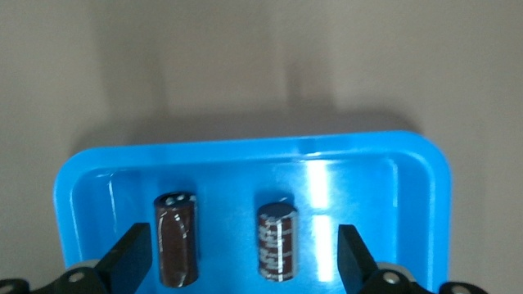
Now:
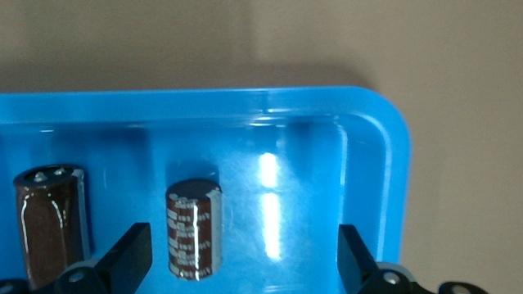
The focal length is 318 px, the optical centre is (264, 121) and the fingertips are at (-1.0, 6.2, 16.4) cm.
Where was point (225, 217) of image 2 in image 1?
[300, 233]
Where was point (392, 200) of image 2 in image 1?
[438, 220]
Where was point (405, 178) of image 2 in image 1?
[448, 202]
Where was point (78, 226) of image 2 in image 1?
[194, 238]
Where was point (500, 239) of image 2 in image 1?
out of view
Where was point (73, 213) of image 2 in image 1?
[191, 228]
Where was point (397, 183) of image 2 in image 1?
[441, 206]
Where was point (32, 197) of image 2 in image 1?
[165, 216]
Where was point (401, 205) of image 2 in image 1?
[446, 225]
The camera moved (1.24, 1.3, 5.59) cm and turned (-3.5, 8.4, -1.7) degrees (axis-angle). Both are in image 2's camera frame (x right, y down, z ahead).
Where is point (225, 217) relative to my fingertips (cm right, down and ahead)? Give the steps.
Same point in image 1: (300, 233)
Lens distortion: small
With the camera's turn undone = (300, 233) rotated by (3.5, -8.4, 1.7) degrees = (250, 211)
Shift in x = 250 - 225 = 25 px
Pixels from centre = 250 - 264 = -14 px
Depth = (focal length * move right - pixels from centre * move ahead) / shift = (318 * 1.24 - (-14) * 5.59) / 25 = (394.32 - (-78.26)) / 25 = 472.58 / 25 = 18.9 cm
Right of the camera = (x - centre x) * depth / focal length = (225 - 264) * 18.9 / 318 = -2.3 cm
Down from the camera = (y - centre y) * depth / focal length = (217 - 121) * 18.9 / 318 = 5.7 cm
Offset = (right, down, depth) - fingertips = (-2.3, 5.7, 18.9) - (-1.0, 6.2, 16.4) = (-1.3, -0.5, 2.5) cm
Between the fingers? no
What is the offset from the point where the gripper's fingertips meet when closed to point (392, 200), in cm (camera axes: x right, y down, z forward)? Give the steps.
Same point in image 1: (438, 220)
Lens distortion: small
With the camera's turn undone = (438, 220) rotated by (3.5, -8.4, 1.7) degrees = (377, 198)
Shift in x = 377 - 392 = -15 px
Pixels from centre = 377 - 264 = 113 px
Depth = (focal length * move right - pixels from centre * move ahead) / shift = (318 * 1.24 - 113 * 5.59) / (-15) = (394.32 - 631.67) / (-15) = -237.35 / (-15) = 15.8 cm
Right of the camera = (x - centre x) * depth / focal length = (392 - 264) * 15.8 / 318 = 6.4 cm
Down from the camera = (y - centre y) * depth / focal length = (200 - 121) * 15.8 / 318 = 3.9 cm
Offset = (right, down, depth) - fingertips = (6.4, 3.9, 15.8) - (-1.0, 6.2, 16.4) = (7.4, -2.3, -0.6) cm
Between the fingers? no
